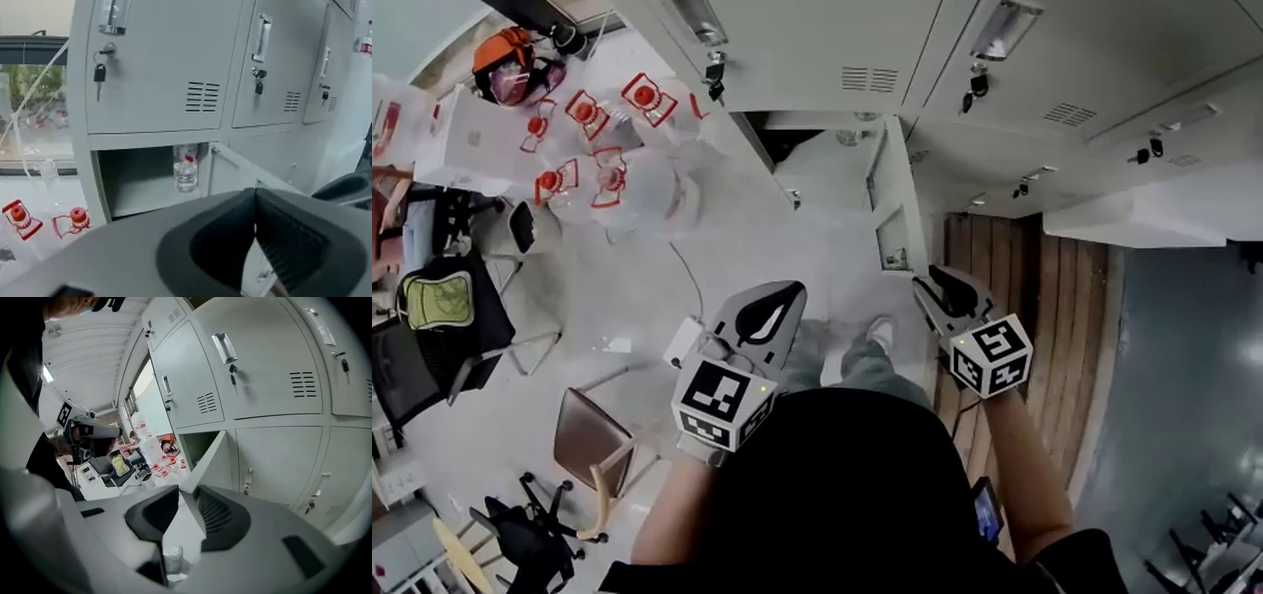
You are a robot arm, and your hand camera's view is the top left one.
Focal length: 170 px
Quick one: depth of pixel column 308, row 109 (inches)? 18.5 in
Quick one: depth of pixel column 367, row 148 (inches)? 54.7 in
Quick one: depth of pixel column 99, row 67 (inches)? 9.4 in
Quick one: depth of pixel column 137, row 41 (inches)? 10.1 in
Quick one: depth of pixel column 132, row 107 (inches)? 12.3 in
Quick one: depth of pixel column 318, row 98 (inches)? 18.3 in
